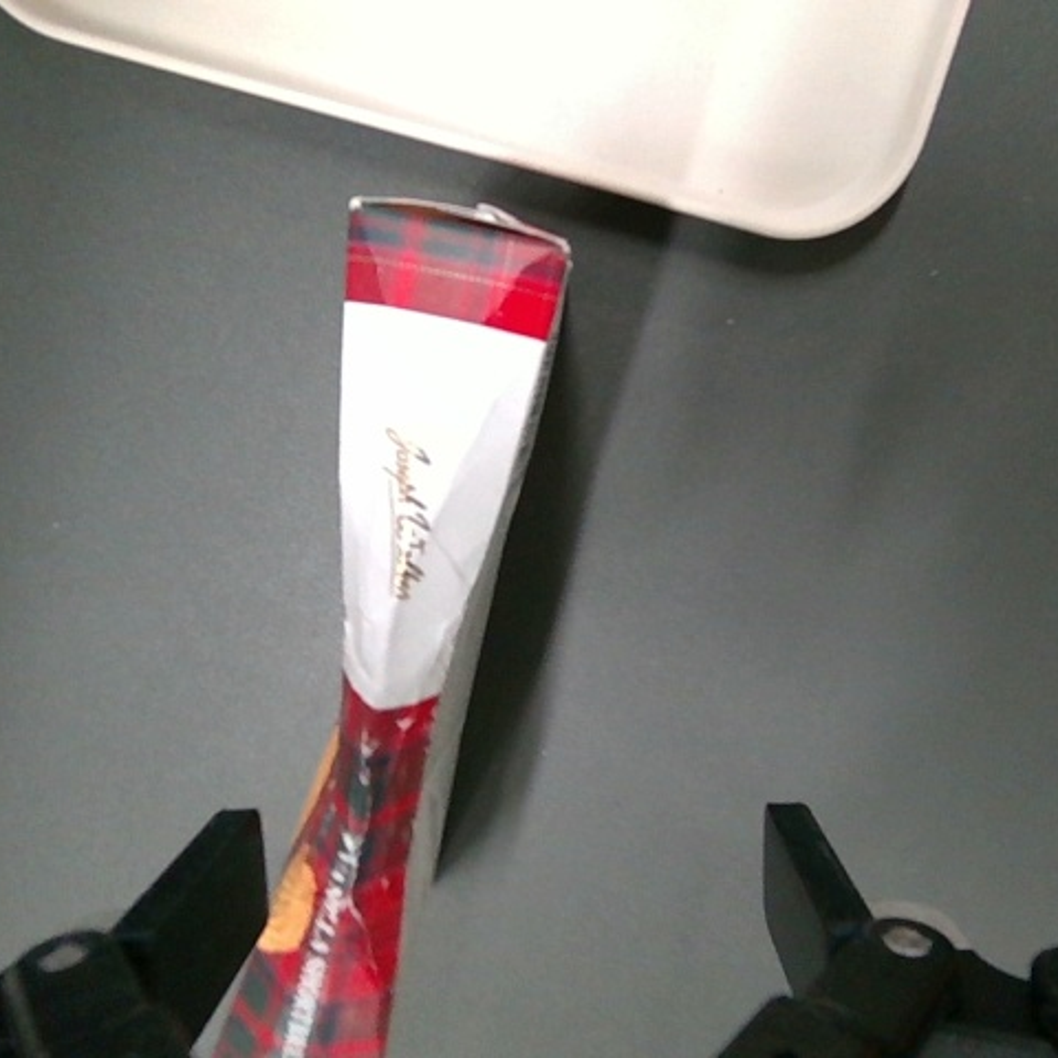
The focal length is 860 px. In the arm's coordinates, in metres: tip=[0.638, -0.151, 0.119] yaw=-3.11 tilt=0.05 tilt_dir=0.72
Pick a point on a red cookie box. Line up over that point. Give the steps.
Red cookie box: pixel (422, 640)
Where the gripper would land: (543, 639)
Offset right in the picture ~ -0.016 m
Offset up in the picture ~ 0.035 m
Picture right, in the arm's axes = (cos(yaw), sin(yaw)) = (cos(-3.11), sin(-3.11)) = (-1.000, -0.032)
Picture up, in the arm's axes = (-sin(yaw), cos(yaw)) = (0.032, -1.000)
Move = offset right * picture right + offset up * picture up = -0.016 * (-1.000, -0.032) + 0.035 * (0.032, -1.000) = (0.017, -0.034) m
Target = tip + move = (0.638, -0.151) + (0.017, -0.034) = (0.655, -0.185) m
Length of the move = sqrt(0.017**2 + (-0.034)**2) = 0.038 m
Lined up before the move (within 0.02 m)? 0.038 >= 0.02, so no
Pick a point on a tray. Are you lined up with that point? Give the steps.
Tray: pixel (587, 89)
Where the gripper would land: (543, 639)
Offset right in the picture ~ 0.014 m
Offset up in the picture ~ 0.159 m
Picture right, in the arm's axes = (cos(yaw), sin(yaw)) = (cos(-3.11), sin(-3.11)) = (-1.000, -0.032)
Picture up, in the arm's axes = (-sin(yaw), cos(yaw)) = (0.032, -1.000)
Move = offset right * picture right + offset up * picture up = 0.014 * (-1.000, -0.032) + 0.159 * (0.032, -1.000) = (-0.009, -0.159) m
Target = tip + move = (0.638, -0.151) + (-0.009, -0.159) = (0.629, -0.310) m
Length of the move = sqrt((-0.009)**2 + (-0.159)**2) = 0.159 m
Lined up (within 0.02 m)? 0.159 >= 0.02, so no
